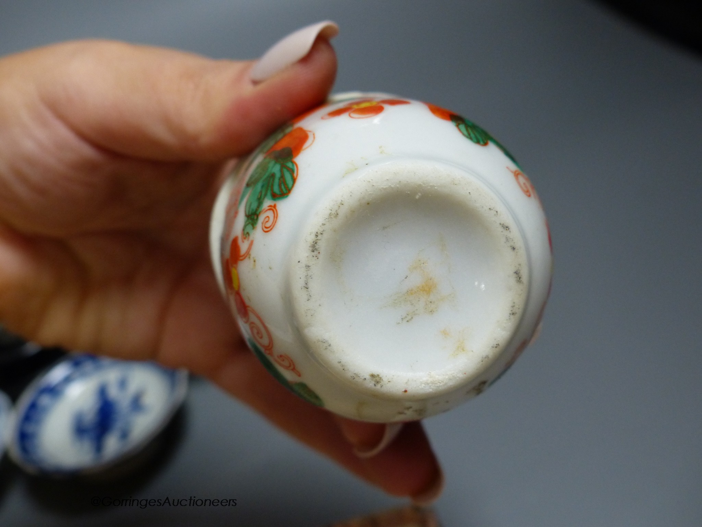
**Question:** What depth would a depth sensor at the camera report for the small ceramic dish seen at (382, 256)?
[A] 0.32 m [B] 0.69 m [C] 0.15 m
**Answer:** [C]

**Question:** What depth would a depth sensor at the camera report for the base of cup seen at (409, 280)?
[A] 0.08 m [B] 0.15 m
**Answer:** [B]

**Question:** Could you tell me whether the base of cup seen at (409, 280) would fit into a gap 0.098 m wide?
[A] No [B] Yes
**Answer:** [B]

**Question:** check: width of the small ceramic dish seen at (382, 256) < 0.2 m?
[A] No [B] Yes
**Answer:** [B]

